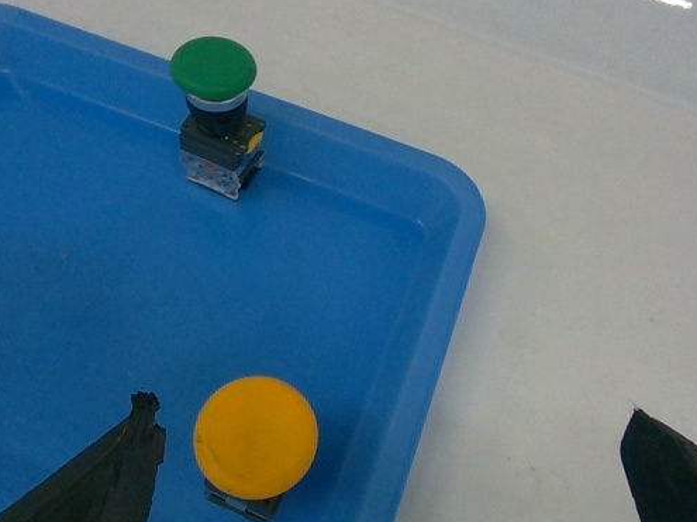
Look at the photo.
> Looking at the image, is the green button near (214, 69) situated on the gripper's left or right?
left
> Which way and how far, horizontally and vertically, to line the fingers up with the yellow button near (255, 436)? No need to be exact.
4cm left, 5cm down
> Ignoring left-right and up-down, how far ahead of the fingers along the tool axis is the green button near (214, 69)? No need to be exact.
about 19cm
